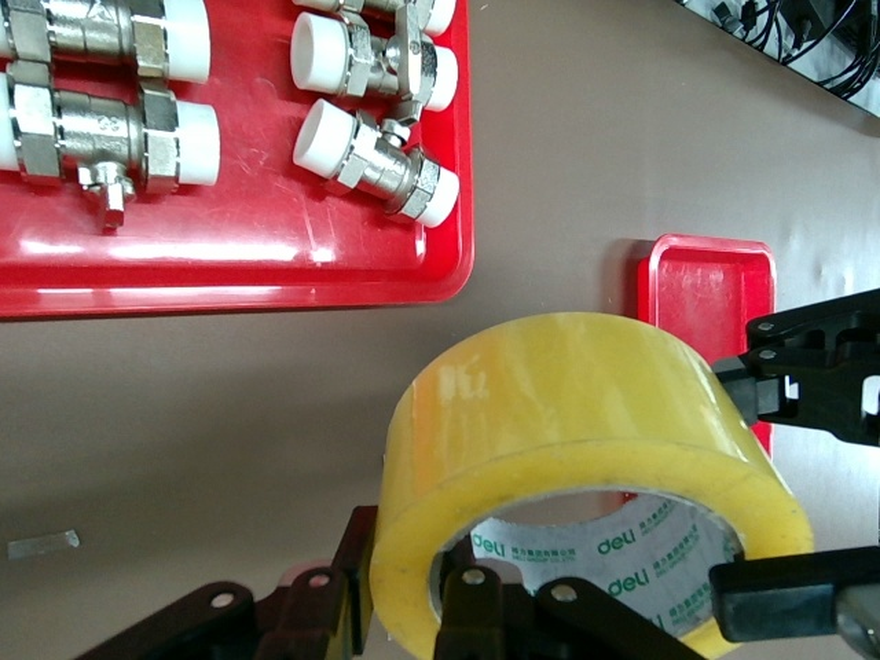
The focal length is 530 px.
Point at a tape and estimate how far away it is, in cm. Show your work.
Position in the image: (554, 404)
Opposite edges: (382, 486), (782, 484)
Span in the image = sqrt((782 - 382)**2 + (486 - 484)**2) = 400 px
Actual span ~ 9.3 cm
Distance = focal length * actual span / span in the image = 530 * 9.3 / 400 = 12.3 cm
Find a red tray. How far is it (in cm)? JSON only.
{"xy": [264, 239], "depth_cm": 33.3}
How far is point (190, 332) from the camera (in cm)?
31.0
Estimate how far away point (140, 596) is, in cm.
30.0
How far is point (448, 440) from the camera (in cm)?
12.4
